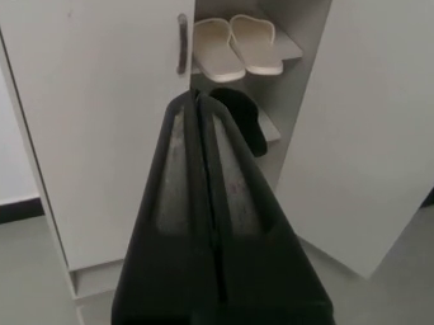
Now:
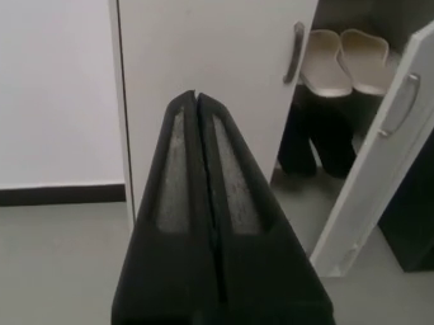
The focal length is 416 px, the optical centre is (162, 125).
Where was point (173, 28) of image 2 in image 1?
[57, 32]
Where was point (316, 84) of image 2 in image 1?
[212, 71]
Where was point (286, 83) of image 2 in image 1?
[180, 73]
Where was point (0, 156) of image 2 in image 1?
out of view
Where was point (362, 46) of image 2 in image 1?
[251, 30]
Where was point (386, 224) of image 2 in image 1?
hidden
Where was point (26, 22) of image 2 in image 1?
out of view
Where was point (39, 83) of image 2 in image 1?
out of view
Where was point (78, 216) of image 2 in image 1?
[3, 237]
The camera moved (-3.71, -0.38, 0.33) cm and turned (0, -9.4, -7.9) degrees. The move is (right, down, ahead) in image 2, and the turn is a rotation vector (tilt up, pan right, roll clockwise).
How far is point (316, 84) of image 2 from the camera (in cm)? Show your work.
In image 1: (212, 71)
Lens distortion: small
Without the rotation = (212, 71) rotated by (0, 9.4, 7.9) degrees = (290, 82)
Parallax in x = 290 - 316 = -26 px
Pixels from centre = 290 - 162 = 128 px
Depth = (focal length * move right - pixels from centre * move ahead) / parallax = (416 * (-3.71) - 128 * 0.33) / (-26) = (-1543.36 - 42.24) / (-26) = -1585.6 / (-26) = 61.0 cm
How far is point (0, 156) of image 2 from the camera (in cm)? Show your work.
In image 1: out of view, so can't triangulate
Depth by eye ~ 96.6 cm
